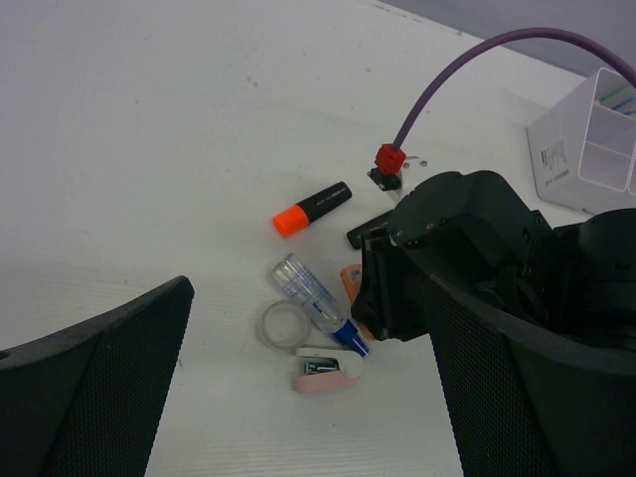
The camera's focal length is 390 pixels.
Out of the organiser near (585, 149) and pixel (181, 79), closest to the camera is pixel (181, 79).
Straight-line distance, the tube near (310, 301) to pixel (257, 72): 30.7cm.
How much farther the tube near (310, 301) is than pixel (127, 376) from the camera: 28.5cm.
